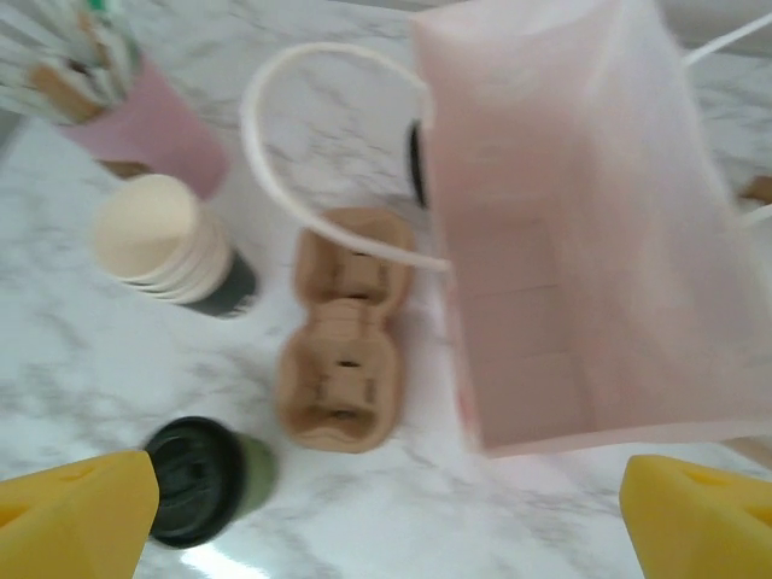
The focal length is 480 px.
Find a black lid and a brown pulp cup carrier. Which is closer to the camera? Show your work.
Black lid: pixel (197, 457), depth ≈ 32.6 cm
Brown pulp cup carrier: pixel (341, 362), depth ≈ 43.6 cm
Depths: 32.6 < 43.6
Closer to the camera: black lid
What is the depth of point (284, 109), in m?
0.57
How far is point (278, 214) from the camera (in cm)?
52.5
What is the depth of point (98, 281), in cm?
53.7
